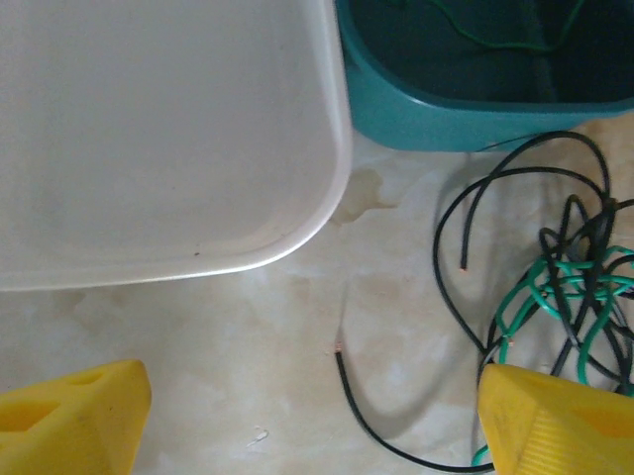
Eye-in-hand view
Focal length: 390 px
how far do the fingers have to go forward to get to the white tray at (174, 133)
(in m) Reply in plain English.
Along the gripper's pointing direction, the white tray lies ahead of the fingertips by 0.138 meters.
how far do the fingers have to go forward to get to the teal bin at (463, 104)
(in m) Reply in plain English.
Along the gripper's pointing direction, the teal bin lies ahead of the fingertips by 0.095 meters.
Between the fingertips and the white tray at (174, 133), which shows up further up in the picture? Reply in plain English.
In the picture, the white tray at (174, 133) appears further up.
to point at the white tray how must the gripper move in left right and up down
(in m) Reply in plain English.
Relative to where the gripper currently aims, the white tray lies 0.073 meters to the left and 0.033 meters up.
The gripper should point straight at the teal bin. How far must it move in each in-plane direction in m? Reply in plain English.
Relative to where the gripper currently aims, the teal bin lies 0.060 meters to the right and 0.053 meters up.
